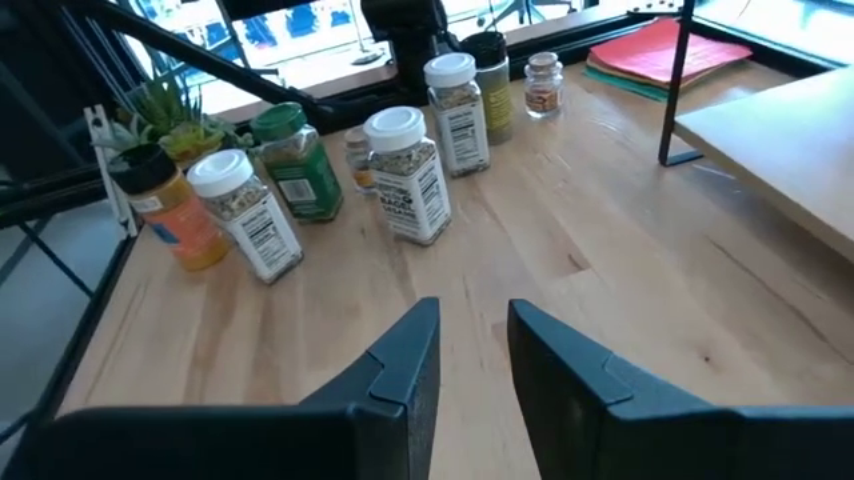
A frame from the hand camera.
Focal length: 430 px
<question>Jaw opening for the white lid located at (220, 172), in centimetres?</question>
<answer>4.2 cm wide.</answer>
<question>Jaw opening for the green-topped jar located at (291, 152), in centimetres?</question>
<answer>5.2 cm wide.</answer>
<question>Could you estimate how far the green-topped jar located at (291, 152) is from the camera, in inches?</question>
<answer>Maybe 14.6 in.</answer>
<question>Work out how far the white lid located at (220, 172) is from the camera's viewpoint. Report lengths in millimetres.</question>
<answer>It's 309 mm away.</answer>
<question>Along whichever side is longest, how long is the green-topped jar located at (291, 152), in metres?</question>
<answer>Around 0.110 m long.</answer>
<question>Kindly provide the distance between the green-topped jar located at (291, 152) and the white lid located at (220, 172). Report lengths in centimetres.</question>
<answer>7.3 cm or so.</answer>
